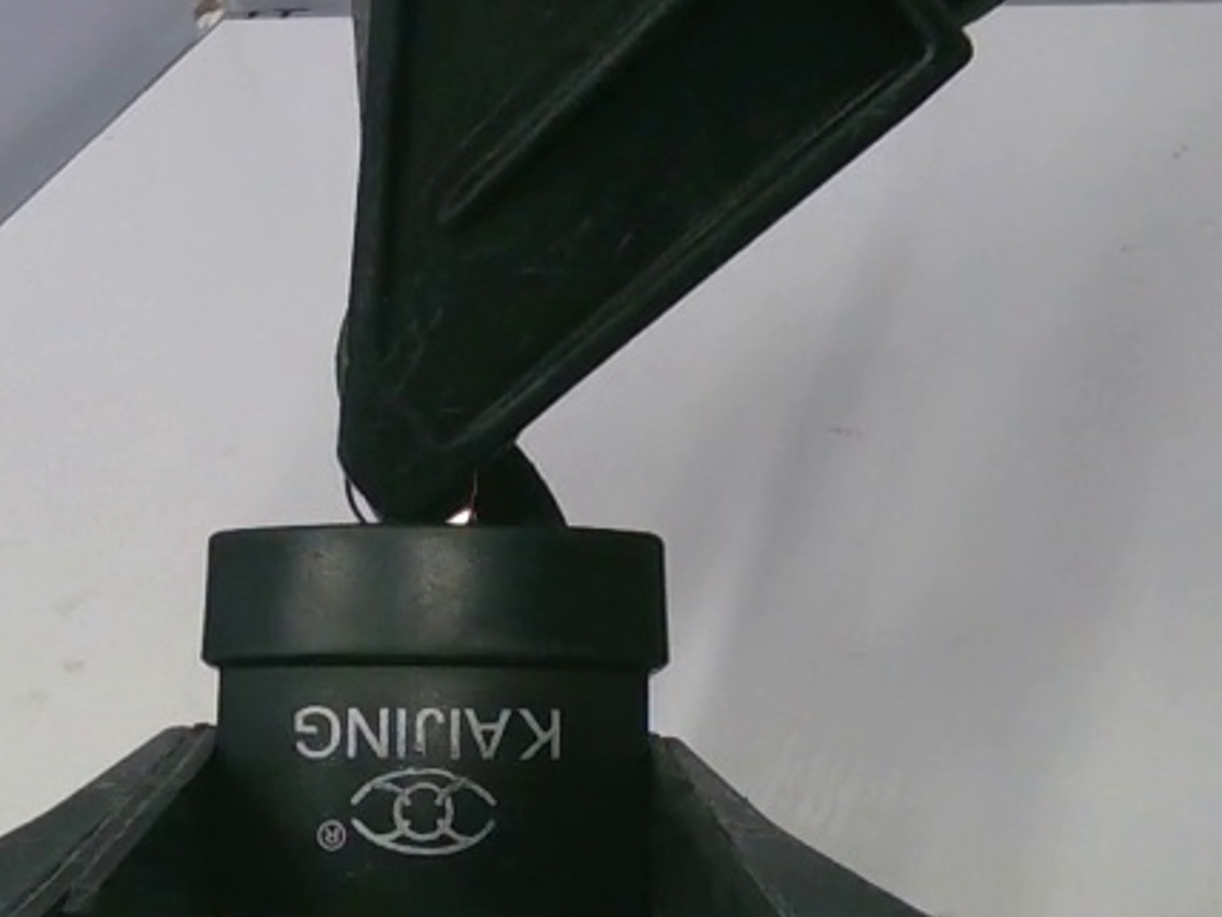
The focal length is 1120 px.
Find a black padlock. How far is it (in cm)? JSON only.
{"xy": [435, 687], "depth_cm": 12.7}
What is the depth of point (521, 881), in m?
0.127
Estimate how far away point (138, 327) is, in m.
0.527
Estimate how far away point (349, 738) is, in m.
0.128
